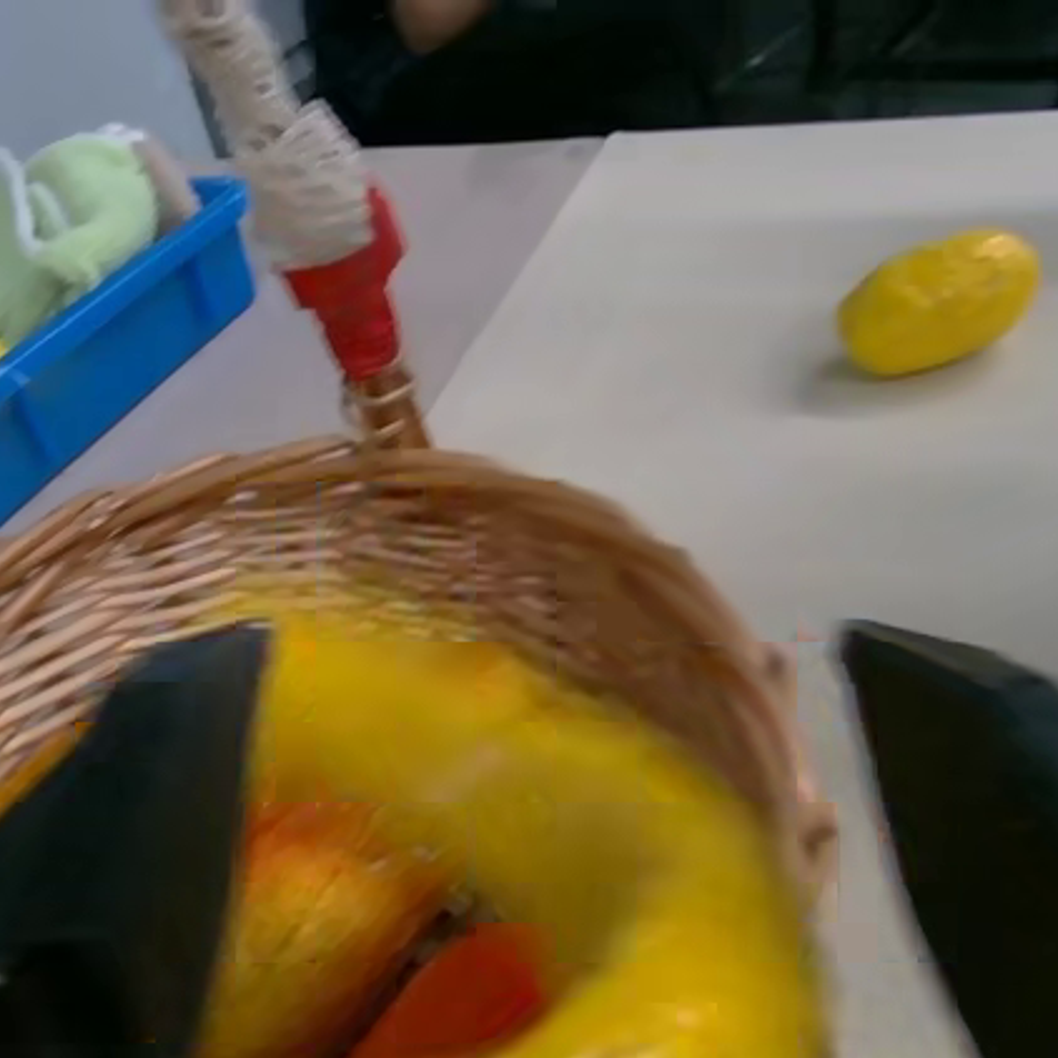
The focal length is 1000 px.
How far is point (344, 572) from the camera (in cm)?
24.4
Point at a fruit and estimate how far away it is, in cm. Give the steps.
Position in the image: (941, 299)
Edge pixels: (842, 341), (1036, 264)
Span in the image = sqrt((1036 - 842)^2 + (341 - 264)^2) = 209 px
Actual span ≈ 7.4 cm
Distance = focal length * actual span / span in the image = 1000 * 7.4 / 209 = 35.4 cm
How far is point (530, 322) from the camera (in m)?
0.476
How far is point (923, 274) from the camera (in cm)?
36.2
